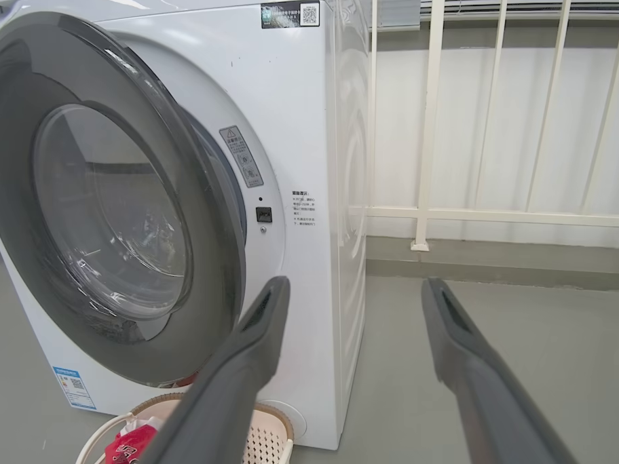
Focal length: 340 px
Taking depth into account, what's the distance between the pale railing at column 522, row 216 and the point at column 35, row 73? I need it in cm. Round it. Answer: Around 129 cm, point to point.
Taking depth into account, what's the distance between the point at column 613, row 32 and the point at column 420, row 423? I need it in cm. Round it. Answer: Around 133 cm, point to point.
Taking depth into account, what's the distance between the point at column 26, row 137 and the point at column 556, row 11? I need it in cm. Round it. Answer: Around 137 cm, point to point.
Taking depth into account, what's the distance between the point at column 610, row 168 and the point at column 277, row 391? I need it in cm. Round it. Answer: Around 136 cm, point to point.
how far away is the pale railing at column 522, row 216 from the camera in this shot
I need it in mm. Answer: The camera is 1112 mm from the pale railing at column 522, row 216.
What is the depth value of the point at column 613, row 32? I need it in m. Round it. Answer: It's 0.95 m away.
